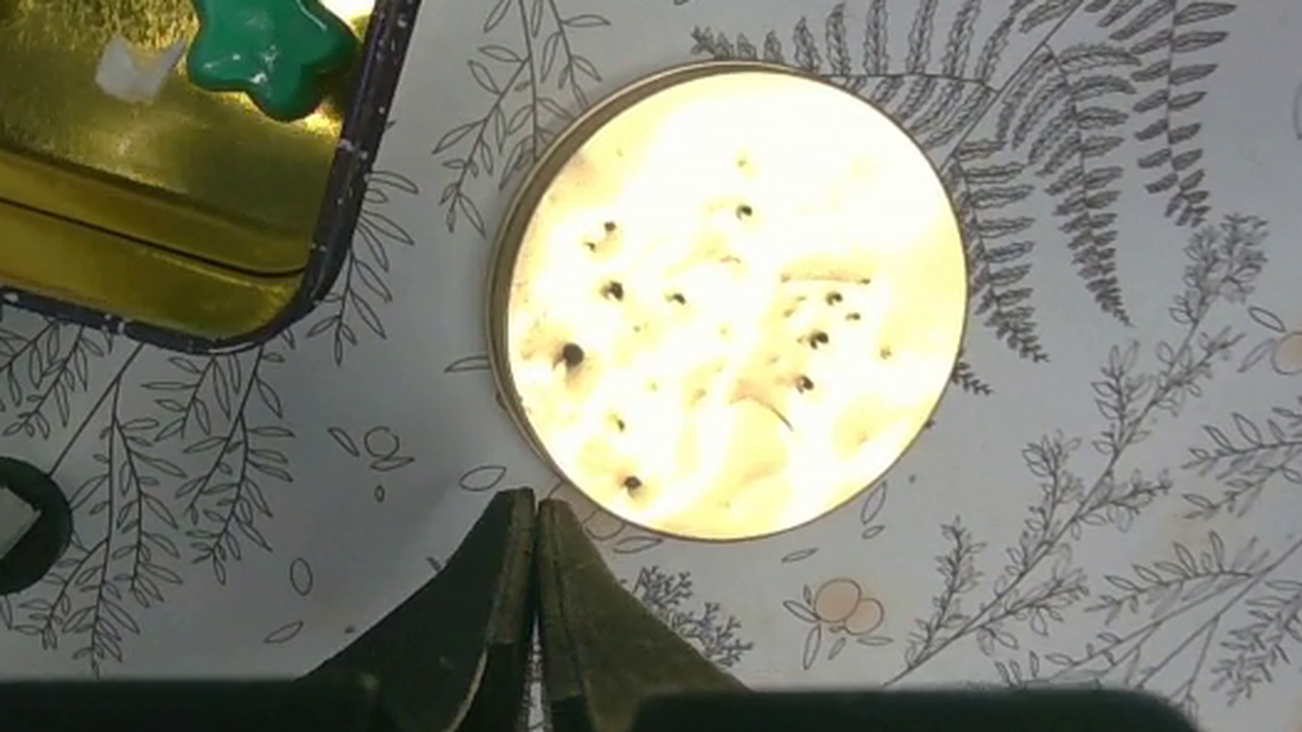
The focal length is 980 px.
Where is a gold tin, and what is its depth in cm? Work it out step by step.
Location: (725, 318)
Edges: (618, 517), (832, 88)
Size in the image = √((832 − 618)² + (517 − 88)²) = 479 px
Actual size ≈ 8.0 cm
Distance = focal length × actual size ÷ size in the image = 980 × 8.0 ÷ 479 = 16.4 cm
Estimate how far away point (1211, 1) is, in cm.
17.1
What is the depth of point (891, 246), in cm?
16.5
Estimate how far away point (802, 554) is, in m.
0.19
